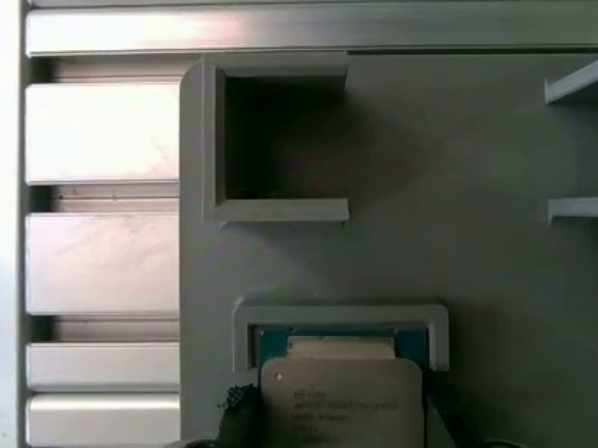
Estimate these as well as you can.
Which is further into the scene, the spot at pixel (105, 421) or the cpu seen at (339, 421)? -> The spot at pixel (105, 421) is further.
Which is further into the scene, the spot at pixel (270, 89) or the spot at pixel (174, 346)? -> The spot at pixel (174, 346) is further.
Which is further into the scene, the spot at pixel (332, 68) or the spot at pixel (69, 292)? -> The spot at pixel (69, 292) is further.
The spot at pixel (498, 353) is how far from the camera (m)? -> Roughly 0.167 m.
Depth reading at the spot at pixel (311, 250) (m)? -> Roughly 0.167 m from the viewpoint.
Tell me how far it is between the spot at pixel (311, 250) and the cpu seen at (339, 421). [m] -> About 0.047 m, straight-line.
